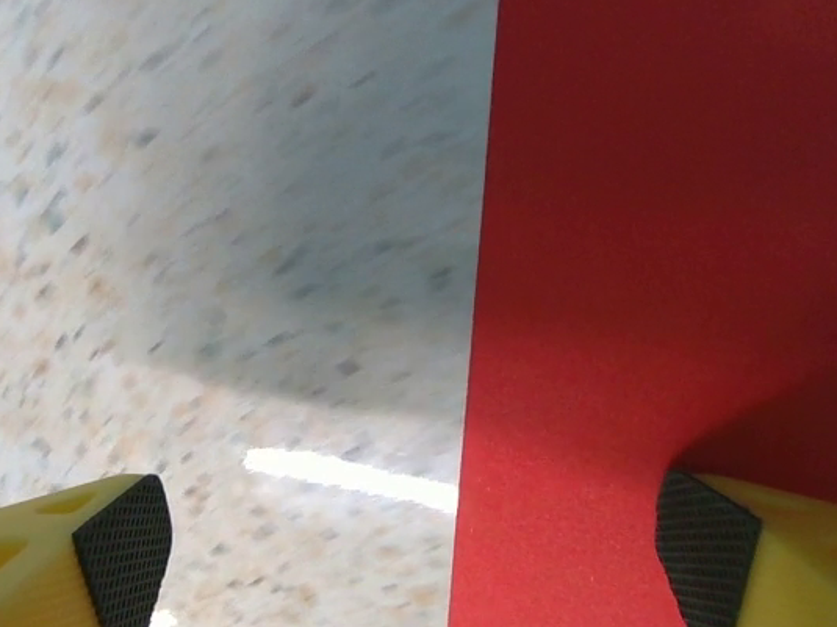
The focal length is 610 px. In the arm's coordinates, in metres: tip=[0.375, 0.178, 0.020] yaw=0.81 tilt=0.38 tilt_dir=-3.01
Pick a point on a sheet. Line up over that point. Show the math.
Sheet: at (686, 208)
Spot straight below the gripper: (434, 466)
Gap right in the image ≈ 0.036 m
Gap up in the image ≈ 0.045 m
Image right, in the arm's axes = (cos(yaw), sin(yaw)) = (cos(0.81), sin(0.81)) = (0.689, 0.724)
Image up, in the arm's axes = (-sin(yaw), cos(yaw)) = (-0.724, 0.689)
Move = gap right × image right + gap up × image up = 0.036 × (0.689, 0.724) + 0.045 × (-0.724, 0.689) = (-0.008, 0.057) m
New position = tip + move = (0.375, 0.178) + (-0.008, 0.057) = (0.367, 0.235) m
Length of the move = √((-0.008)² + 0.057²) = 0.058 m
Lined up before moving (within 0.02 m)? 0.058 ≥ 0.02, so no
